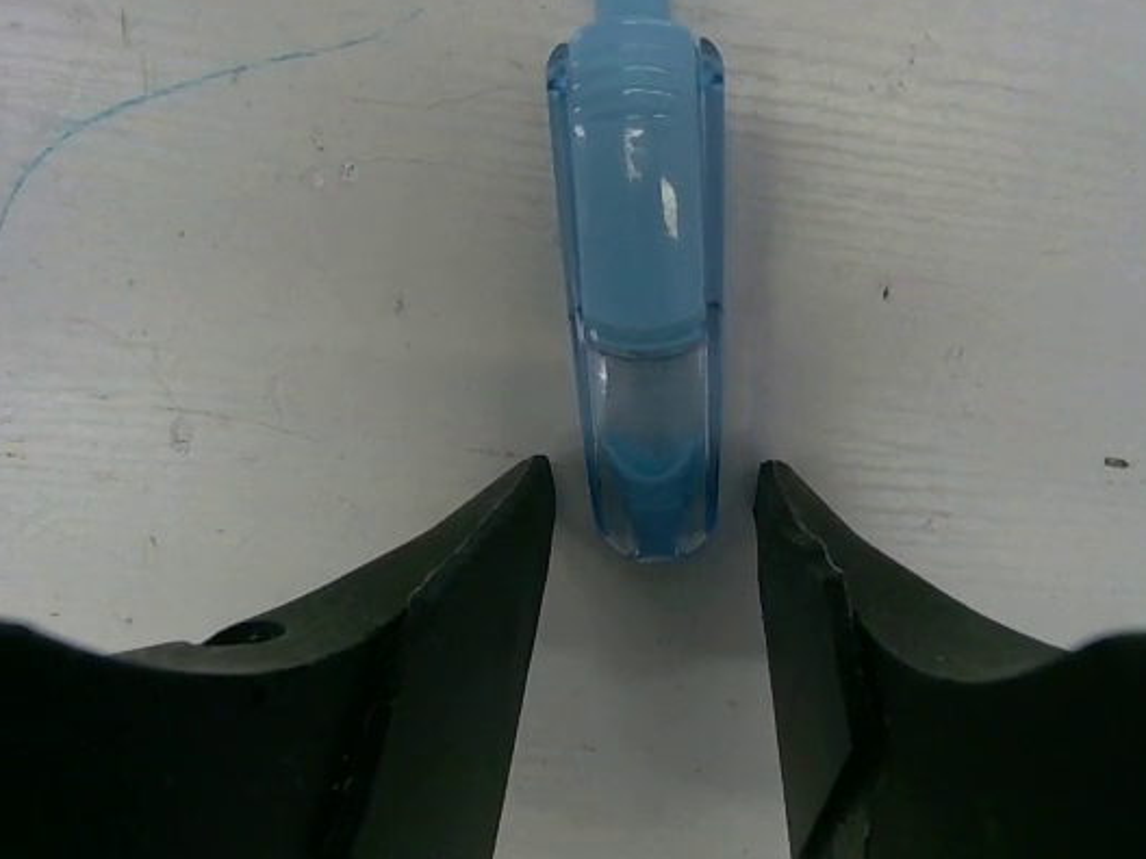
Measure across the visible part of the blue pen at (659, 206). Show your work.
Actual span ≈ 2.5 cm
Edge pixels: (558, 206), (721, 206)
Span in the image = 721 - 558 = 163 px
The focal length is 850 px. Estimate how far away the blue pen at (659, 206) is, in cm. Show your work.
Depth = focal length * actual span / span in the image = 850 * 2.5 / 163 = 13.0 cm
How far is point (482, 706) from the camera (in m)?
0.099
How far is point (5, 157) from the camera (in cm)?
14.0
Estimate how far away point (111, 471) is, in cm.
15.2
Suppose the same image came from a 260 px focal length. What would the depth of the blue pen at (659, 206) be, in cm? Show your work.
Depth = focal length * actual span / span in the image = 260 * 2.5 / 163 = 4.0 cm
